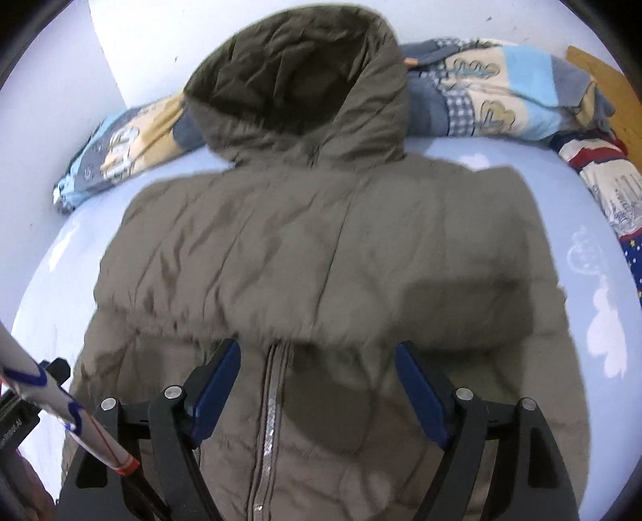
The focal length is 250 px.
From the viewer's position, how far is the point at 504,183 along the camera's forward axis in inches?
7.24

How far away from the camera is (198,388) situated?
0.073 metres

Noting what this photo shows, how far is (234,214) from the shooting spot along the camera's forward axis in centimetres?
18.4

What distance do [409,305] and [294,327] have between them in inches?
2.47

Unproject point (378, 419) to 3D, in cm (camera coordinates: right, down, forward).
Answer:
(3.6, 8.5, 12.7)

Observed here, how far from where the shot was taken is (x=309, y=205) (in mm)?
182

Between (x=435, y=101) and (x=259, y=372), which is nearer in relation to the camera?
(x=259, y=372)

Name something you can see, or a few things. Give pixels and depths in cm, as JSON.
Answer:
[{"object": "zipper", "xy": [271, 421], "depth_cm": 13.4}]

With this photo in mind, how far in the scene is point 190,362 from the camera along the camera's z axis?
16.1 centimetres

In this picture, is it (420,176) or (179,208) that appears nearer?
(179,208)

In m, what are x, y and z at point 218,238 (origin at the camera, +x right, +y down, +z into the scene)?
(-0.073, -0.029, 0.171)

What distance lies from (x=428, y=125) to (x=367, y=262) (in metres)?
0.348

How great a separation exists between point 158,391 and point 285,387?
0.107 metres

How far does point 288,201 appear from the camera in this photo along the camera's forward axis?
186mm

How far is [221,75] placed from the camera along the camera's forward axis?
0.707ft

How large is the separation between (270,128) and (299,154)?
0.211 feet

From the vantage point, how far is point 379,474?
0.348ft

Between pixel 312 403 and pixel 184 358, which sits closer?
pixel 312 403
